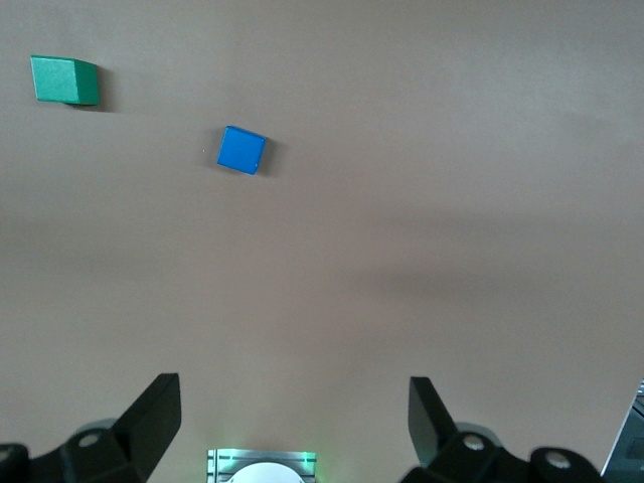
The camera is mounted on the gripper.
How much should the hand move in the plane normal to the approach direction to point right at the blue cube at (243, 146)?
3.5 in to the left, 5.6 in up
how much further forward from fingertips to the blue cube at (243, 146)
about 13.7 in
